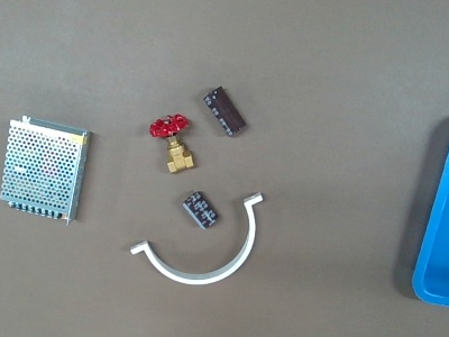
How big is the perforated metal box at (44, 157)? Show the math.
Actual span ≈ 12.7 cm
Edges: (35, 212), (51, 122)
Apparent span = sqrt((51 - 35)^2 + (212 - 122)^2) = 91 px
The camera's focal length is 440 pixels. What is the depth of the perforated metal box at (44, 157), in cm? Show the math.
Depth = focal length * actual span / apparent span = 440 * 12.7 / 91 = 61.4 cm
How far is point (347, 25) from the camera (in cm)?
56.6
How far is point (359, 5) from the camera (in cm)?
56.0
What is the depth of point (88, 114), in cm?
60.2
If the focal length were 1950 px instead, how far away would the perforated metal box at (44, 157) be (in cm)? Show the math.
Depth = focal length * actual span / apparent span = 1950 * 12.7 / 91 = 272.1 cm
